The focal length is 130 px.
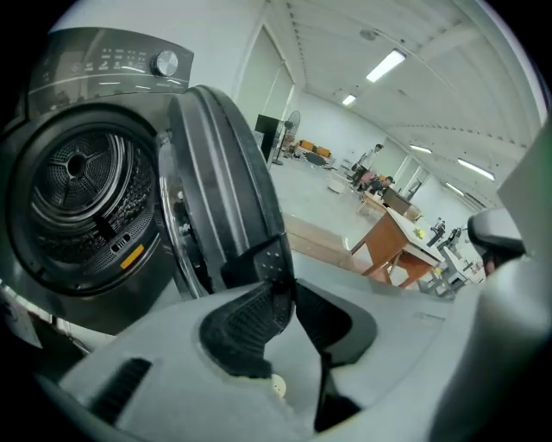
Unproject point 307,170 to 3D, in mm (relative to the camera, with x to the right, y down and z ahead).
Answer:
(875, -1565, 3931)

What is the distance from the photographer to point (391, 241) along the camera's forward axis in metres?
0.80

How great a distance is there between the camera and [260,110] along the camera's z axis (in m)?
2.38

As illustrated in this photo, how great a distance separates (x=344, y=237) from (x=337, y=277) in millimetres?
999

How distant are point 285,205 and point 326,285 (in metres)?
1.29

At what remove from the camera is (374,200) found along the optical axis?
7.615 feet

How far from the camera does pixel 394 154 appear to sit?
13.646 feet

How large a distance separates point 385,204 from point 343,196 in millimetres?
1078

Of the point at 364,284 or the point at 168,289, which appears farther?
the point at 364,284

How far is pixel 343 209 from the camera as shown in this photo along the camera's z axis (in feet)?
8.25

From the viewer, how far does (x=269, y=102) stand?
261.8 cm

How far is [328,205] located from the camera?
2407 mm

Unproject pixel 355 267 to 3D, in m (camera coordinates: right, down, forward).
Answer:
(0.743, 0.466, 1.128)

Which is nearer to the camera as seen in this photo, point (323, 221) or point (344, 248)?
point (344, 248)

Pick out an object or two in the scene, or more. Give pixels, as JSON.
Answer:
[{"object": "drum", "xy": [82, 173]}, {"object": "door", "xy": [220, 173]}]

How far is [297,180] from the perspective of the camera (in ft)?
9.44

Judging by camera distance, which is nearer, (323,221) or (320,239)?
(320,239)

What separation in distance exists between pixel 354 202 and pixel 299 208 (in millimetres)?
2097
